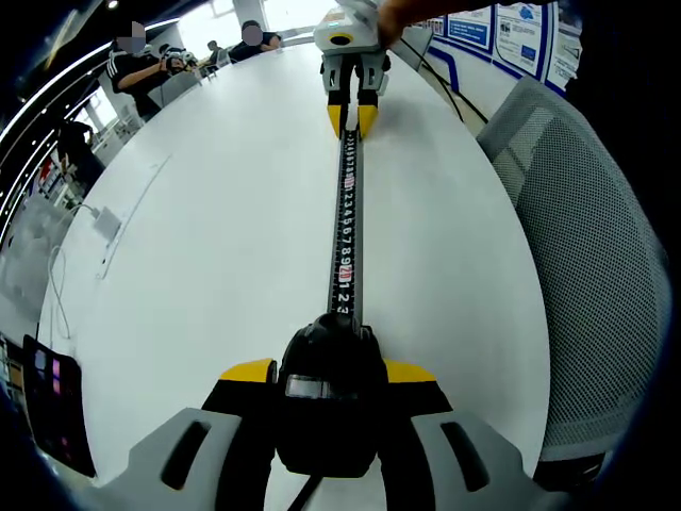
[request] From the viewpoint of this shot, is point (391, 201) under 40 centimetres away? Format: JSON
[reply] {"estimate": true}
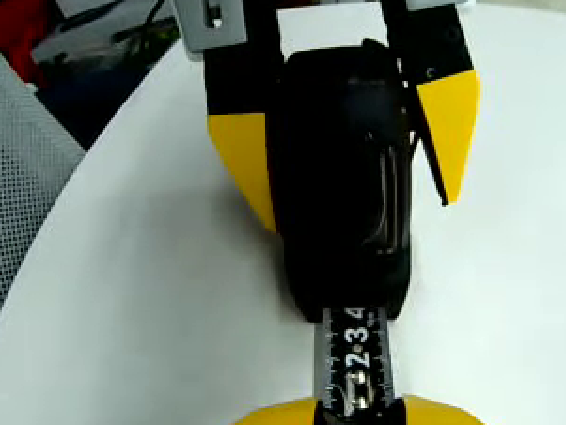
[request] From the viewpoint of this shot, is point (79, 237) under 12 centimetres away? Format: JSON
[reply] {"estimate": false}
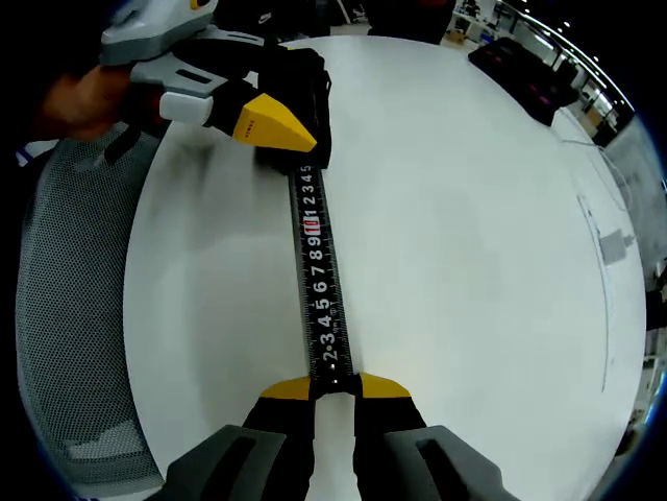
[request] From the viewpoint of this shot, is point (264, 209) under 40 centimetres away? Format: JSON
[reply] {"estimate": true}
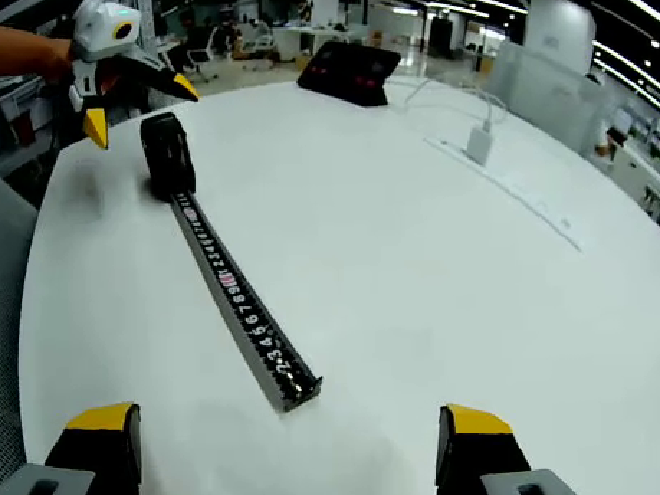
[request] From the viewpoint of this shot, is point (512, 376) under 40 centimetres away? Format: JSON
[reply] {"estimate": true}
